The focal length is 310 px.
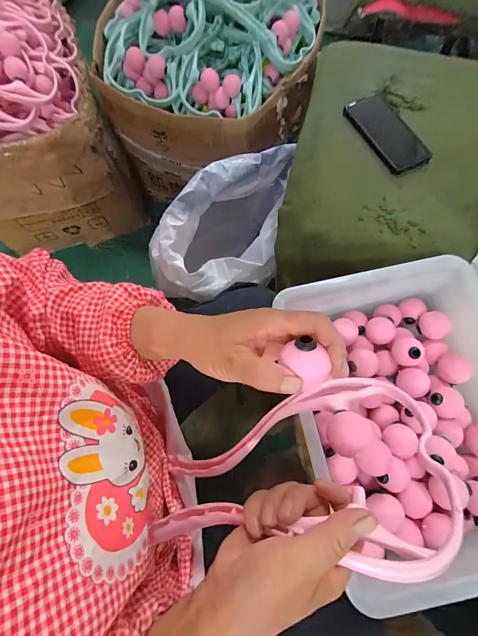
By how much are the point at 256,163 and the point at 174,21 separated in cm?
39.4

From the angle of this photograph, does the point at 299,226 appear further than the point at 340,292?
Yes

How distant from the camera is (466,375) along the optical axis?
1.400 ft

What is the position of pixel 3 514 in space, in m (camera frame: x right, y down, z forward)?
(-0.120, 0.101, 0.159)

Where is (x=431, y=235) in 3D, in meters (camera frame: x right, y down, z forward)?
(0.299, -0.128, 0.484)

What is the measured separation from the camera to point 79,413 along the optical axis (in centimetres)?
23.7

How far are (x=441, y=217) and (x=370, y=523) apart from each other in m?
0.482

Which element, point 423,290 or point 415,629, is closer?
point 423,290

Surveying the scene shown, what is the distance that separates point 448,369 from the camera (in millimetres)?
439

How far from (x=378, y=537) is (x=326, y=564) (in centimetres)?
4.6

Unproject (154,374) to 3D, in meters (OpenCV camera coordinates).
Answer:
(-0.089, 0.059, 0.327)

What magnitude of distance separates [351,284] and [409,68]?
0.501m

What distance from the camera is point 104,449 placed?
0.824 ft

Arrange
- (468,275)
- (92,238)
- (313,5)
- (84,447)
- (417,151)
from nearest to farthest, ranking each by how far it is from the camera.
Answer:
1. (84,447)
2. (468,275)
3. (417,151)
4. (313,5)
5. (92,238)

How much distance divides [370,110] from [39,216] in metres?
0.880

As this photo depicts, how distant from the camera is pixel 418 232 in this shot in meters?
0.481

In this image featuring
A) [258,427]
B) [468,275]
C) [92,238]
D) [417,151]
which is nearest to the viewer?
[258,427]

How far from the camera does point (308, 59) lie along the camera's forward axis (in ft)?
2.330

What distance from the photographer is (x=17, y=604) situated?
15.6 centimetres

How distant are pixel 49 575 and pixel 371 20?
3.946ft

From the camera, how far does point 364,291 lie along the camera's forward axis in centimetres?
46.1

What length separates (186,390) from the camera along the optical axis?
539 mm

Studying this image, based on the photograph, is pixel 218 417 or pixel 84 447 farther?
pixel 218 417
